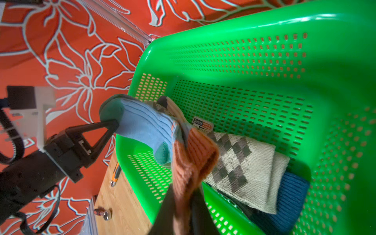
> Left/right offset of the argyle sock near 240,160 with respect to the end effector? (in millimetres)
Should be 78 millimetres to the right.
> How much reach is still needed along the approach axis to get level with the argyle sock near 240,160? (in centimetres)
7.8 centimetres.
